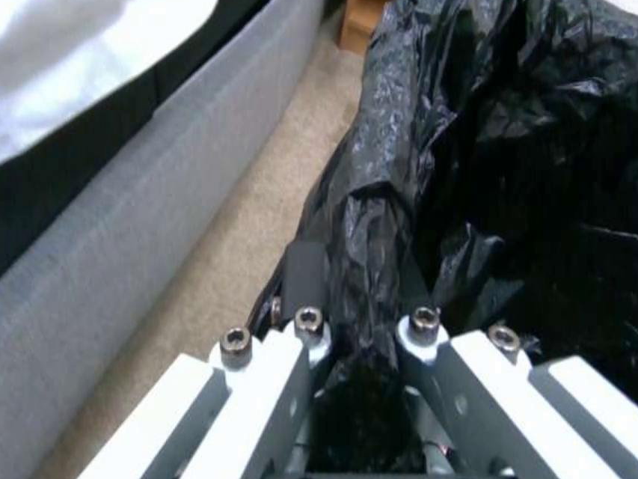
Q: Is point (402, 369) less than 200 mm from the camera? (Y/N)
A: Y.
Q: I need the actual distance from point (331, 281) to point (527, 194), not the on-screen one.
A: 138 mm.
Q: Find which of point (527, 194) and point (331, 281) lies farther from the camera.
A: Point (527, 194).
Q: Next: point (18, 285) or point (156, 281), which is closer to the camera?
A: Point (18, 285).
